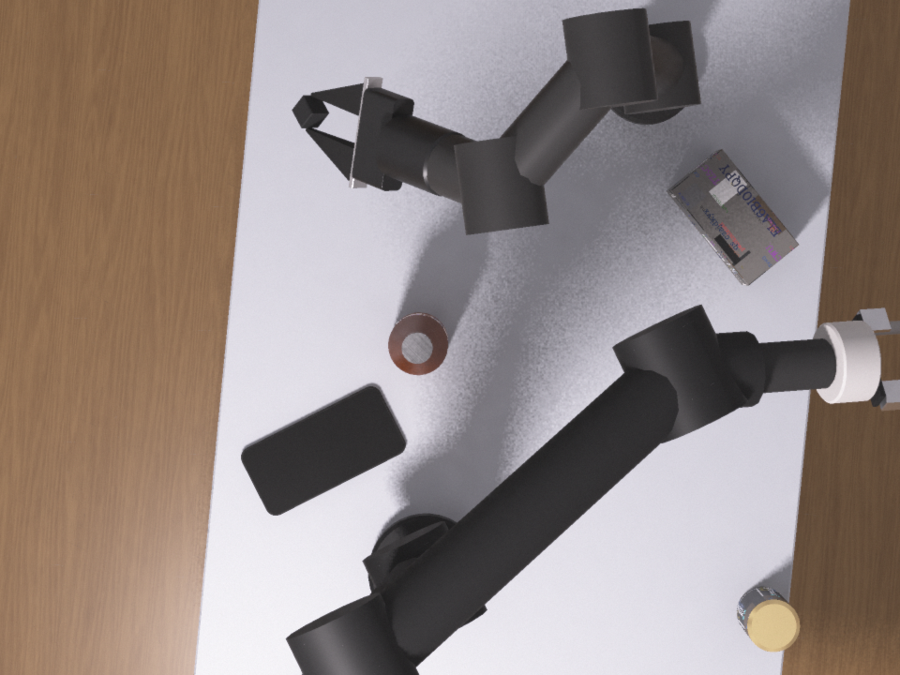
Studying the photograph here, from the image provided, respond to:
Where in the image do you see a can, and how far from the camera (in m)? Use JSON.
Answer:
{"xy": [768, 619], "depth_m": 3.361}

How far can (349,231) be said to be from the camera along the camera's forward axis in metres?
3.484

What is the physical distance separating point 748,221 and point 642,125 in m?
0.166

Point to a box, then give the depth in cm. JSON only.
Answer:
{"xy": [732, 217], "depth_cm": 340.1}

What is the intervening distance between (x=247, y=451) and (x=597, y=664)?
0.427 metres

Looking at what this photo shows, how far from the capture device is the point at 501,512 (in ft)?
9.714

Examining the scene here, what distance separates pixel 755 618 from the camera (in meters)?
3.361

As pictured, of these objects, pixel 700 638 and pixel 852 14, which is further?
pixel 852 14

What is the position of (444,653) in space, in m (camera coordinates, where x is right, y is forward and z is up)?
(-0.005, 3.497, -0.330)

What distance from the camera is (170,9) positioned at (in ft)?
13.677

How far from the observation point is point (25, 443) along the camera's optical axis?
4.185 m

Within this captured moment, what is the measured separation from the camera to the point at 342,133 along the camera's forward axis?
348.1 cm

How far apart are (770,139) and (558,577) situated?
0.506 meters

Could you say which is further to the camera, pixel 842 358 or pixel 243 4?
pixel 243 4

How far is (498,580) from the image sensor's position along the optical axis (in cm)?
295.1

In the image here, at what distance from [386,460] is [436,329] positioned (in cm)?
20.9

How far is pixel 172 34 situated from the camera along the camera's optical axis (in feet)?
13.680

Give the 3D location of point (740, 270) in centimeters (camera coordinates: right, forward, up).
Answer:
(29.4, 340.2, 6.8)
